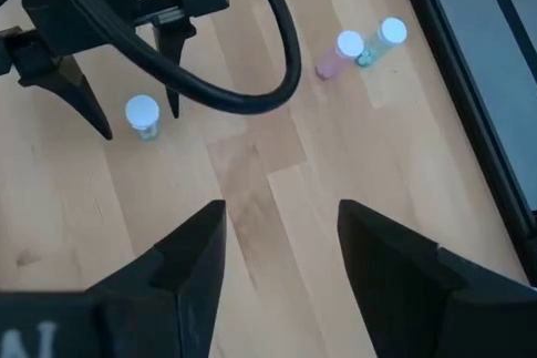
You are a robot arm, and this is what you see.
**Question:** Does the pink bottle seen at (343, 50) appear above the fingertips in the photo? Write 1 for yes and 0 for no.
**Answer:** 1

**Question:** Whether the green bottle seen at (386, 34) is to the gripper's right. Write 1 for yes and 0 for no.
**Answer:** 1

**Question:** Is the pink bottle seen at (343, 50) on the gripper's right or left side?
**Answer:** right

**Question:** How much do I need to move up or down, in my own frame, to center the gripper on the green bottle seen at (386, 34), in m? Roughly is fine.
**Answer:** up: 0.05 m

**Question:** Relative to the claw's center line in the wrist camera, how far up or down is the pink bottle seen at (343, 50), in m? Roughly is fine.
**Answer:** up: 0.03 m

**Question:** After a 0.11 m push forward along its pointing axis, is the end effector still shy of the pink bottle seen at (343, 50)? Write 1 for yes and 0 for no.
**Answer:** 1

